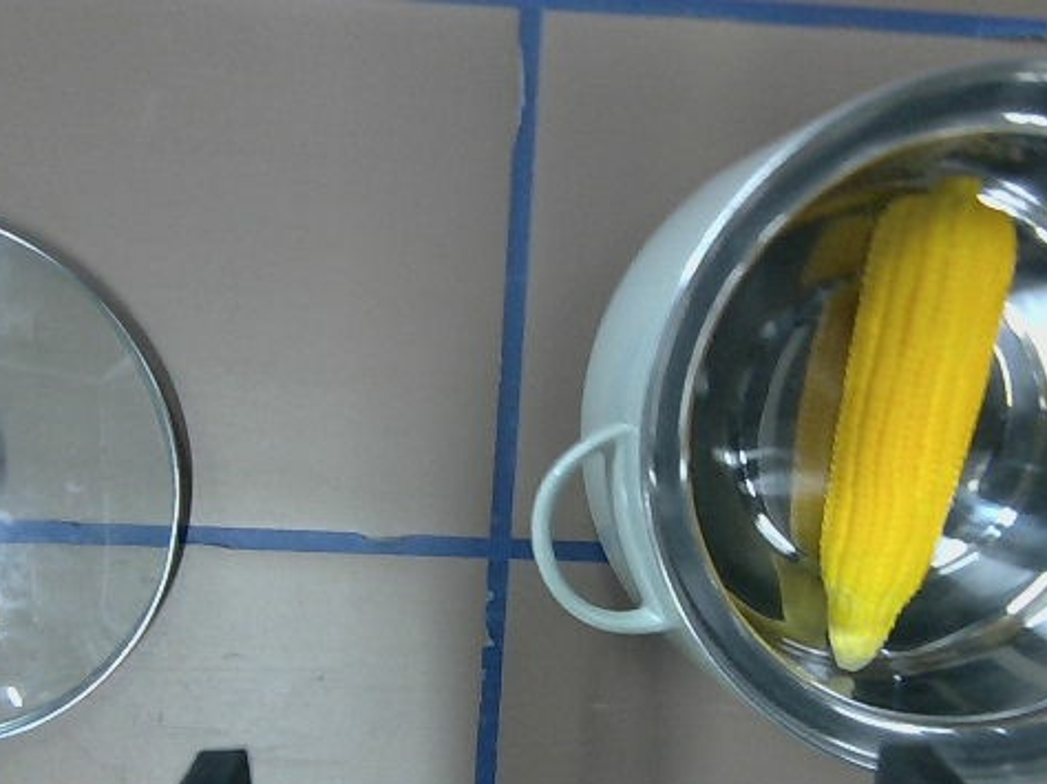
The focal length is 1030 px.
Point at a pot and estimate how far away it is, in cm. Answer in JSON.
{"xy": [1026, 663], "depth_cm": 39.2}
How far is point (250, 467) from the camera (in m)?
0.460
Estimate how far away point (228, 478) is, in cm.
46.1
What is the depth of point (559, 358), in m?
0.458
